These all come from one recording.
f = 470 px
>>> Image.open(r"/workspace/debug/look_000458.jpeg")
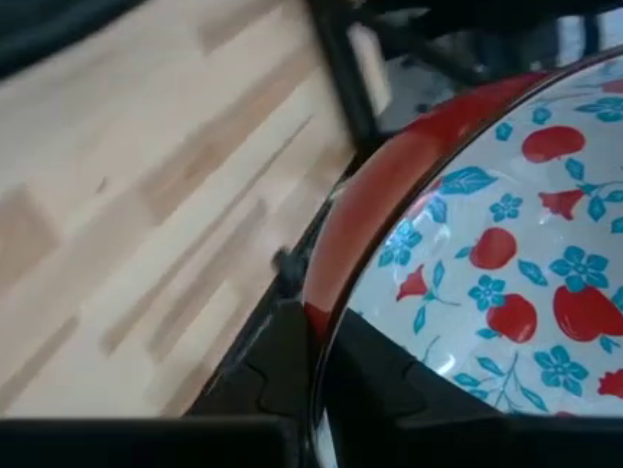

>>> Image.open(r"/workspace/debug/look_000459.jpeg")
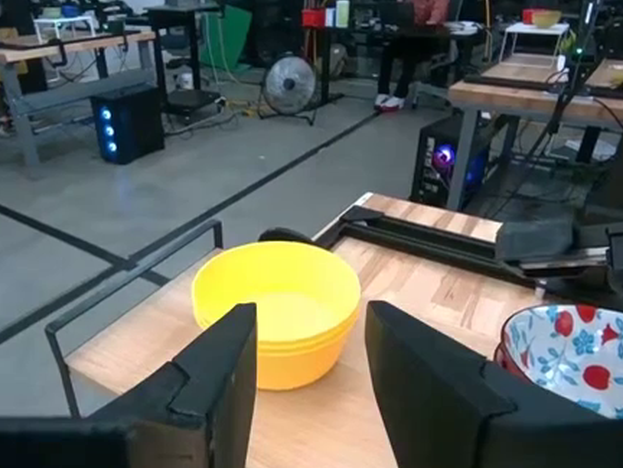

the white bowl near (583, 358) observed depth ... 29.7 cm
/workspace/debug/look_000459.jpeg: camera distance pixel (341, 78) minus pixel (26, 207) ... 268.9 cm
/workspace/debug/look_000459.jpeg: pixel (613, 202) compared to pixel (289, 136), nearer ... pixel (613, 202)
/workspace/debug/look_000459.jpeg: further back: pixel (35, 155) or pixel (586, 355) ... pixel (35, 155)
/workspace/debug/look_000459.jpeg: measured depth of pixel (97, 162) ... 335.5 cm
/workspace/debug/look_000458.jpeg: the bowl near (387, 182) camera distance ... 9.5 cm
